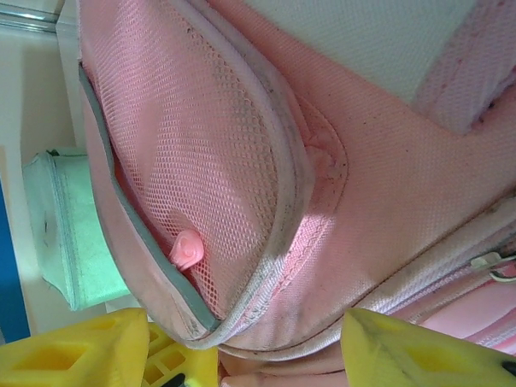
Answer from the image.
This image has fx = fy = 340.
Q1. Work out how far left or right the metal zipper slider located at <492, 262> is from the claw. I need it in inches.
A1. 2.3 to the right

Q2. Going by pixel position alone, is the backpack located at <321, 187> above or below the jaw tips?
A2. above

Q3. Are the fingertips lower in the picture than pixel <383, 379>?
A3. no

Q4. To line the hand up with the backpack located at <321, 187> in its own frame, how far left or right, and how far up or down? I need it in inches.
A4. 0.9 to the right / 1.2 up

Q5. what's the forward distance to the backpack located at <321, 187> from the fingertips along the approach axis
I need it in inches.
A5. 1.1

